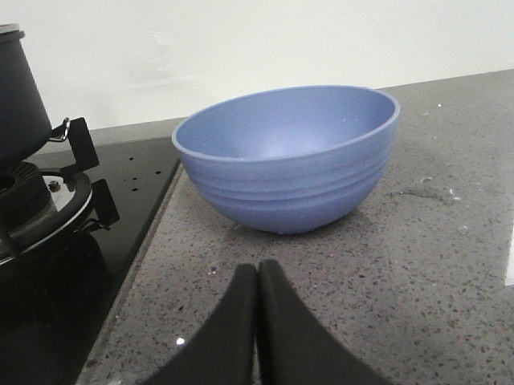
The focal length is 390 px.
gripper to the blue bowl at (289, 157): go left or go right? Pretty sure it's right.
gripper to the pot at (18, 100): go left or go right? Pretty sure it's left.
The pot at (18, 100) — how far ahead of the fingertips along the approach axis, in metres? Roughly 0.187 m.
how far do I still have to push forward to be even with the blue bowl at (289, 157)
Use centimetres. The blue bowl at (289, 157) is 9.6 cm ahead.
